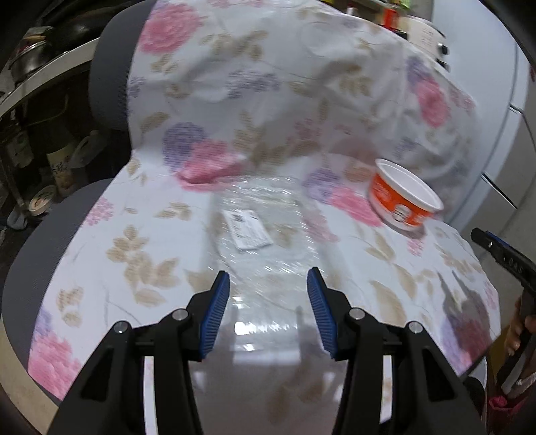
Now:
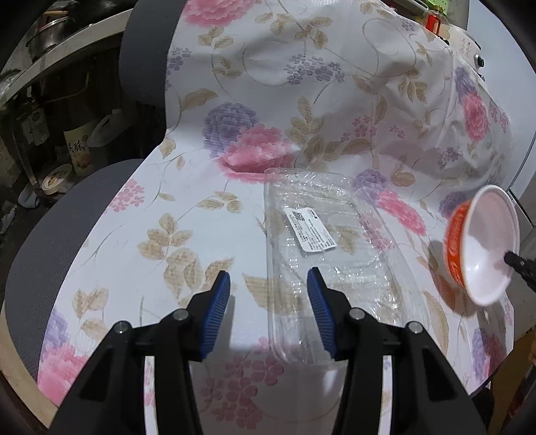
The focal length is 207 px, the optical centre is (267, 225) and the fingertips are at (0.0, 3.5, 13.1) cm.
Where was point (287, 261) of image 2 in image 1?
[225, 257]
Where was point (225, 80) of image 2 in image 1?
[175, 103]
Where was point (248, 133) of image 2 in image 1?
[199, 148]
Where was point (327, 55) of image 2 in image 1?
[262, 66]
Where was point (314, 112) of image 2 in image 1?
[254, 122]
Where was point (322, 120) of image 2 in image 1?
[263, 128]
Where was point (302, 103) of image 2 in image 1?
[243, 115]
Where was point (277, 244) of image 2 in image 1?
[217, 243]
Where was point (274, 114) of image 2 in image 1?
[220, 128]
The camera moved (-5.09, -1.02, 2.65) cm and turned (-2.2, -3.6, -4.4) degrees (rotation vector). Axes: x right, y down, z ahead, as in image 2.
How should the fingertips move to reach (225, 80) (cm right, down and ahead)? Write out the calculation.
Match in image 1: (175, 103)
Lens distortion: too large to triangulate
Estimated depth ≈ 22.0 cm
Right of the camera ≈ -5.5 cm
Down from the camera ≈ -19.2 cm
From the fingertips = (right, down, depth) − fingertips = (-5.5, -19.2, 22.0) − (0.0, 3.5, 13.1) = (-5.5, -22.7, 8.9) cm
Between the fingers? no
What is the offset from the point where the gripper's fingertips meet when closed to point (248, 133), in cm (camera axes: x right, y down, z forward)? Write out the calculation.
Match in image 1: (199, 148)
Lens distortion: too large to triangulate
Estimated depth ≈ 27.0 cm
Right of the camera ≈ -2.7 cm
Down from the camera ≈ -13.0 cm
From the fingertips = (right, down, depth) − fingertips = (-2.7, -13.0, 27.0) − (0.0, 3.5, 13.1) = (-2.7, -16.5, 13.9) cm
Between the fingers? no
